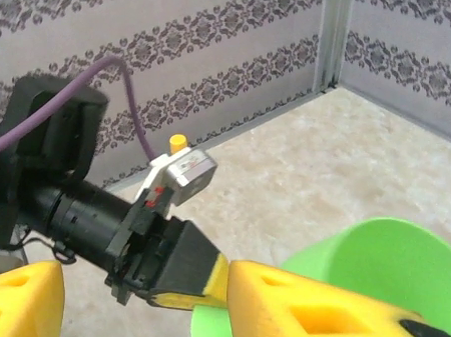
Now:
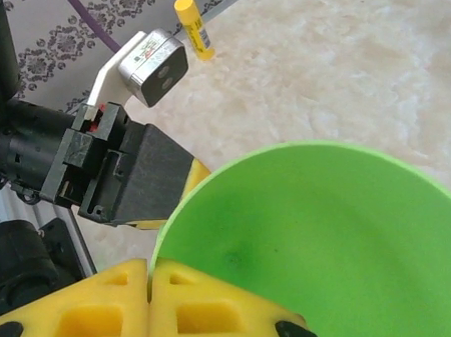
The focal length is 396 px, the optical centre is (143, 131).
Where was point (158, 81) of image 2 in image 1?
[191, 187]
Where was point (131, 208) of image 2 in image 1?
[170, 281]
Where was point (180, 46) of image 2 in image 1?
[209, 168]
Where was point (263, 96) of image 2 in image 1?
[232, 228]
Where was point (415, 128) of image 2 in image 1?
hidden
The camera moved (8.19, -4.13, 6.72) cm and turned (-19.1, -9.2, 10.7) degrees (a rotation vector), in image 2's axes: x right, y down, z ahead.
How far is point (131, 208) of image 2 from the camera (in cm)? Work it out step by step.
Same point in image 1: (170, 281)
Lens distortion: small
Corrected for the turn = (170, 281) rotated by (19.1, 9.2, -10.7) degrees = (246, 132)
Disparity in x = 246 - 131 = 115 px
Pixels from centre = 246 - 143 = 103 px
Depth = (focal length * move right - pixels from centre * move ahead) / disparity = (396 * 8.19 - 103 * 6.72) / 115 = (3243.24 - 692.16) / 115 = 2551.08 / 115 = 22.2 cm
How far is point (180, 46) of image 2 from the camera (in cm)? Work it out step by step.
Same point in image 1: (209, 168)
Lens distortion: small
Corrected for the turn = (209, 168) rotated by (19.1, 9.2, -10.7) degrees = (273, 13)
Disparity in x = 273 - 180 = 93 px
Pixels from centre = 273 - 143 = 130 px
Depth = (focal length * move right - pixels from centre * move ahead) / disparity = (396 * 8.19 - 130 * 6.72) / 93 = (3243.24 - 873.6) / 93 = 2369.64 / 93 = 25.5 cm
